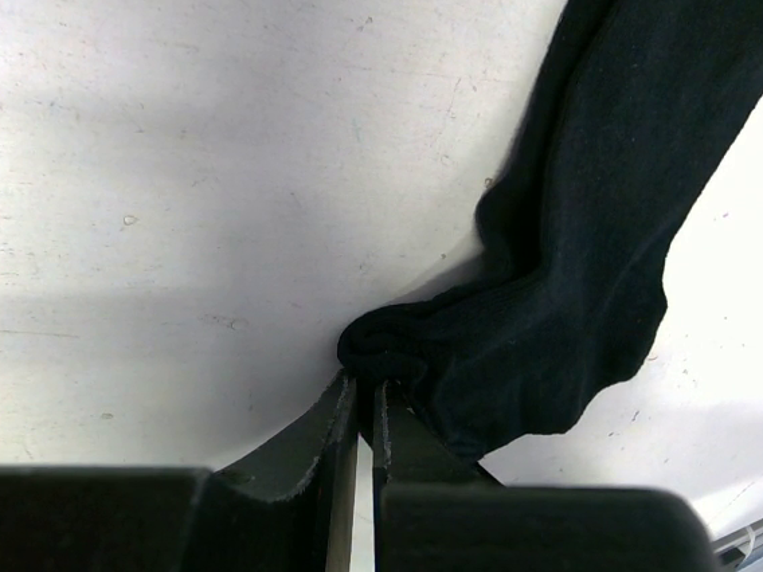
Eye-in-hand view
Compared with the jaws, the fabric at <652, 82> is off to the right.
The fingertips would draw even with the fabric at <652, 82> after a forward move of 61 mm.
